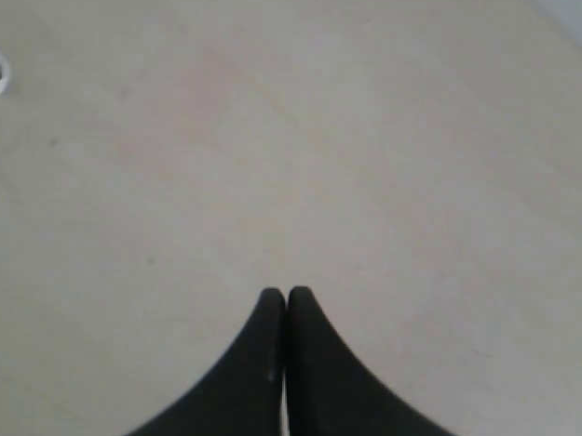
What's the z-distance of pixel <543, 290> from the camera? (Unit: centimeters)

35.1 cm.

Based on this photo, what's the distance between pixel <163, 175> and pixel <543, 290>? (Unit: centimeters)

28.8 cm.

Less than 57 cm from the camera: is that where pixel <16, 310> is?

Yep.

